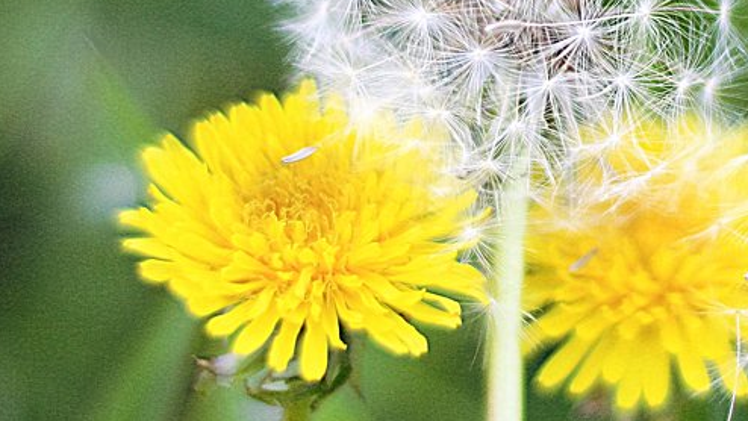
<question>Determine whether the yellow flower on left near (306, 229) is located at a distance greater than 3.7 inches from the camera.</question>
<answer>yes</answer>
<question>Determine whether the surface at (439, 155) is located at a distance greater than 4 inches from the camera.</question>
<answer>yes</answer>
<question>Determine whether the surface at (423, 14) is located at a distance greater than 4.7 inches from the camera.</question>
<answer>yes</answer>
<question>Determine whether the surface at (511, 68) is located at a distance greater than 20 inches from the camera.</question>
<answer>no</answer>
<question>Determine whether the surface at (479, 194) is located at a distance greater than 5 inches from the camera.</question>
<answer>yes</answer>
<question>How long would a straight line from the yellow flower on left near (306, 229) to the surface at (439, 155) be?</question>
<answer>roughly 2.0 centimetres</answer>
